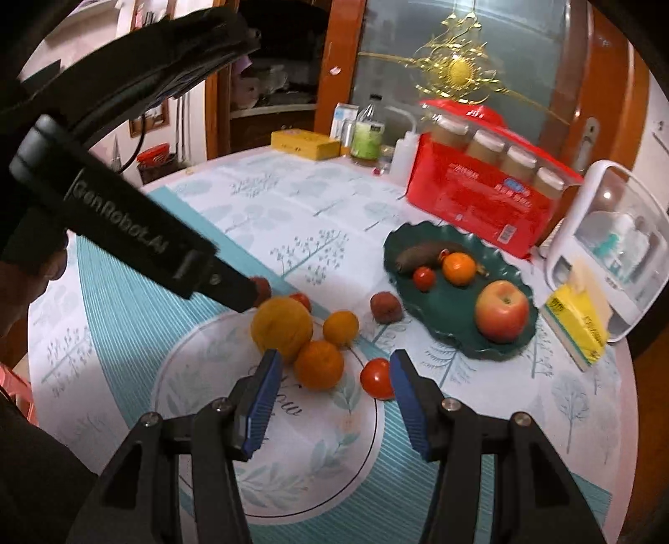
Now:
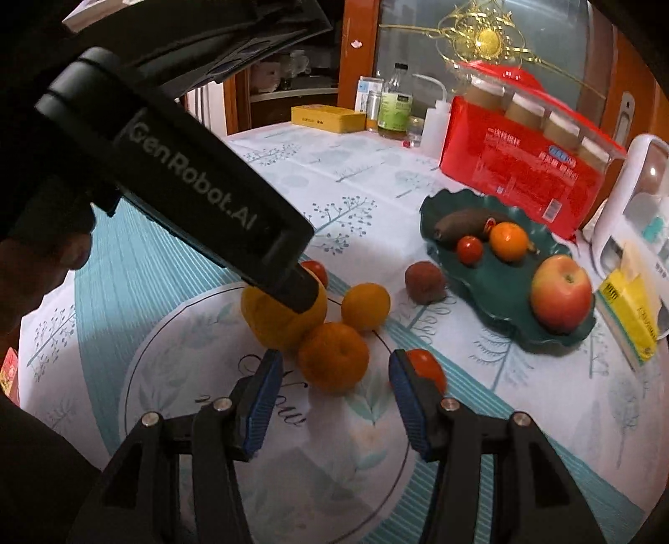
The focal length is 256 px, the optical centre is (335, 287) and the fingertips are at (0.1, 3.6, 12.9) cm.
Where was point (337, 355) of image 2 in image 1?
[321, 363]
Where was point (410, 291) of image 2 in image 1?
[374, 314]
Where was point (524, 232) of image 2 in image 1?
[473, 260]
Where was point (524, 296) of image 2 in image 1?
[470, 314]
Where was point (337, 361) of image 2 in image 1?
[321, 367]
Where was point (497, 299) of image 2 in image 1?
[445, 318]
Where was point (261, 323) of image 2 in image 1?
[269, 344]
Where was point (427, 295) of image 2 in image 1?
[388, 317]
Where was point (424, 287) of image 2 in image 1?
[385, 311]
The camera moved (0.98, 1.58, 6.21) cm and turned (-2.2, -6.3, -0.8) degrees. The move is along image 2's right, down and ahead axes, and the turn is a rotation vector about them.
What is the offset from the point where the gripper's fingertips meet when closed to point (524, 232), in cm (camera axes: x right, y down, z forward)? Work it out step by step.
Match in image 1: (473, 260)
Lens distortion: too large to triangulate
Depth: about 21.4 cm
Right of the camera: about 20.2 cm
Down from the camera: about -5.9 cm
Offset = (right, down, depth) - fingertips = (20.2, -5.9, 21.4) - (0.1, 3.6, 12.9) = (20.1, -9.5, 8.5) cm
Between the fingers? no
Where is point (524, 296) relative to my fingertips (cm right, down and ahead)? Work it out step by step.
Match in image 1: (470, 314)
Lens distortion: too large to triangulate
Depth: about 20.3 cm
Right of the camera: about 18.7 cm
Down from the camera: about 0.9 cm
Offset = (right, down, depth) - fingertips = (18.7, 0.9, 20.3) - (0.1, 3.6, 12.9) = (18.6, -2.7, 7.4) cm
Between the fingers? no
